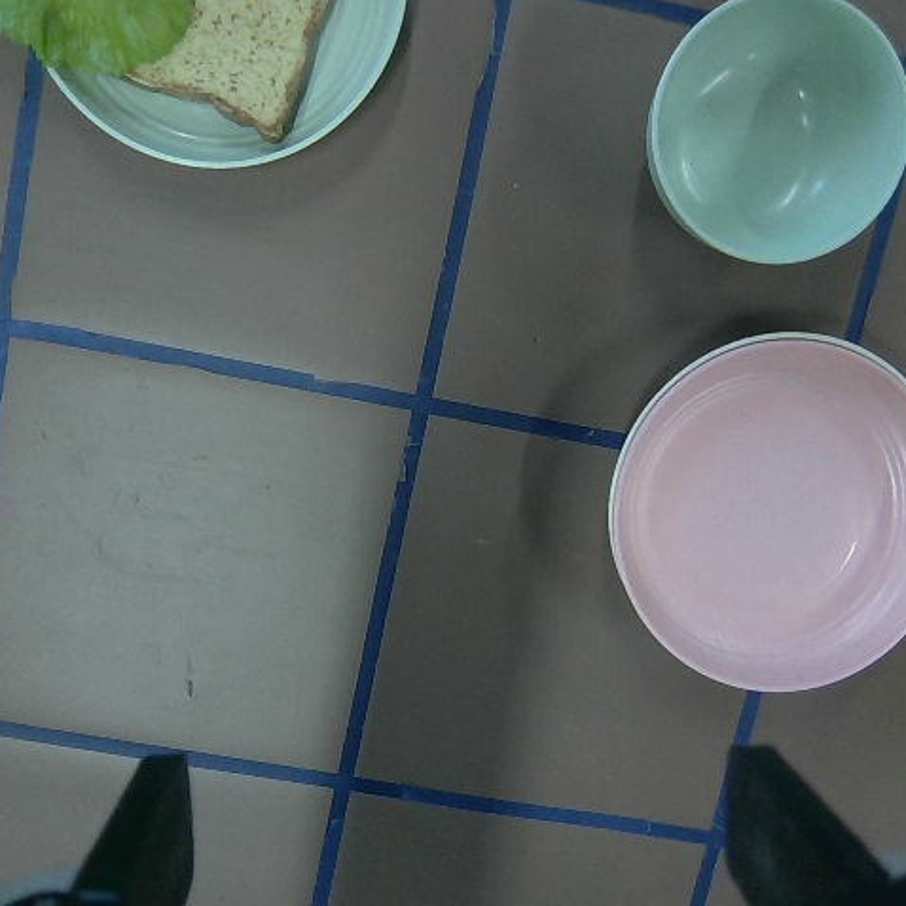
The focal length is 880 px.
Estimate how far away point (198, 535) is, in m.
0.520
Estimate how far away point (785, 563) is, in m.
0.532
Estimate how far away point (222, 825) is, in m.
0.548
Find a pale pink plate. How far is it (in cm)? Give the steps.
Location: (785, 499)
Edge pixels: (706, 356), (862, 668)
Apparent span = sqrt((862 - 706)^2 + (668 - 356)^2) = 349 px
True span ≈ 20.9 cm
Depth = focal length * true span / apparent span = 880 * 20.9 / 349 = 52.7 cm
